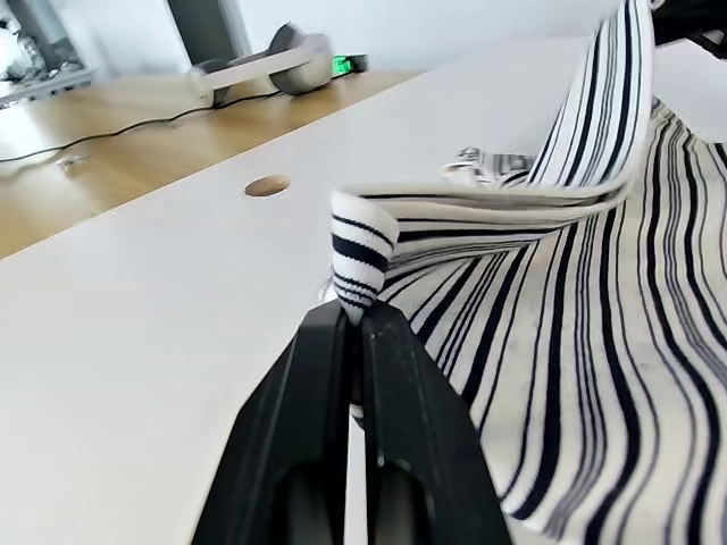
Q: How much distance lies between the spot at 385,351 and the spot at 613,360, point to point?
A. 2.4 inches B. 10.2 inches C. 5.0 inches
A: C
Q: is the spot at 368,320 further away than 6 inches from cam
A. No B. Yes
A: A
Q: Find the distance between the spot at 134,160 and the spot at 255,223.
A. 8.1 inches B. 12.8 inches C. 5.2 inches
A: B
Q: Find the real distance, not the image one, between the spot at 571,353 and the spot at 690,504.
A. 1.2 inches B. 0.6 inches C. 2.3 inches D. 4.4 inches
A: C
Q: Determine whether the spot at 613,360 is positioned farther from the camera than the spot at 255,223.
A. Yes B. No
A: B
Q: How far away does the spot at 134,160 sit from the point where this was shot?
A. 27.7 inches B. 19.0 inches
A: B
